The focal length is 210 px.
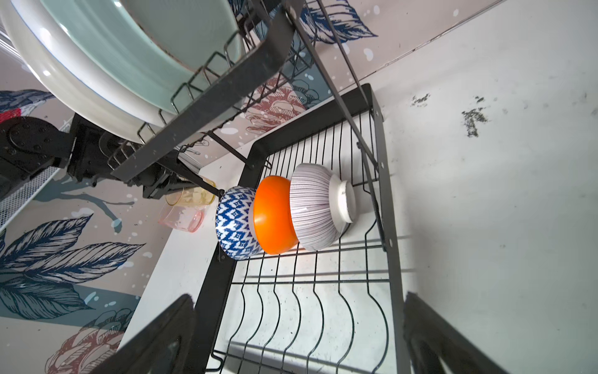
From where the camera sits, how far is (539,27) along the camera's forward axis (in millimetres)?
288

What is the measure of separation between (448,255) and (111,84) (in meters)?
0.337

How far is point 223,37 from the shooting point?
237mm

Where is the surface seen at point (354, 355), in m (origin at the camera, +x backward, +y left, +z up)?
(-0.225, -0.060, -0.173)

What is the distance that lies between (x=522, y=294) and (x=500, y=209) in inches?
2.97

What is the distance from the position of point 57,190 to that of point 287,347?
0.729 meters

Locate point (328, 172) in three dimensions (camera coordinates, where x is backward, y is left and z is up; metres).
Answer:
(-0.264, -0.038, 0.014)

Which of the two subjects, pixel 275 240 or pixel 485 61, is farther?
pixel 485 61

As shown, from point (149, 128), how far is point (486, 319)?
342 mm

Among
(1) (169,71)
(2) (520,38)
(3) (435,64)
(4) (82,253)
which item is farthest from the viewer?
(4) (82,253)

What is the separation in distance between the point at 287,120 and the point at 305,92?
106mm

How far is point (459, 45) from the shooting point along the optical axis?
1.173 feet

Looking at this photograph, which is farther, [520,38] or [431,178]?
[520,38]

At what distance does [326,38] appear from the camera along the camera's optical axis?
46.9cm

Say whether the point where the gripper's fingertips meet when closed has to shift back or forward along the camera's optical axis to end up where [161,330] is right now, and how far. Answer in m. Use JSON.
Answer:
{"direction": "back", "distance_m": 0.021}

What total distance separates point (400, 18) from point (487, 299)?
0.472 m

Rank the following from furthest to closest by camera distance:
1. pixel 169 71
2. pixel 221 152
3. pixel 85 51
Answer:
pixel 221 152 → pixel 169 71 → pixel 85 51

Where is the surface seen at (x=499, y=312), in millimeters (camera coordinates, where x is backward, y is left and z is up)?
(-181, -175, -105)

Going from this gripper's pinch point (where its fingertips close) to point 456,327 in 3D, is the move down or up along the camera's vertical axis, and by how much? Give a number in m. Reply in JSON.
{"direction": "down", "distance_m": 0.074}

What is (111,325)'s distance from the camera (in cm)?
58.9

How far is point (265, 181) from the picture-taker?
29.8 centimetres

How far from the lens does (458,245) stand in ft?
0.727

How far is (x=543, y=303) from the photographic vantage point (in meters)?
0.170

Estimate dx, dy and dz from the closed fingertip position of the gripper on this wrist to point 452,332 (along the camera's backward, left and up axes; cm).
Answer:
(2.7, -5.0, 0.6)

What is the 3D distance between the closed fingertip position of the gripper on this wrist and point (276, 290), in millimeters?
259

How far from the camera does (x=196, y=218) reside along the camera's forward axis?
594 mm

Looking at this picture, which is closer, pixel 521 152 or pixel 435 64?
pixel 521 152
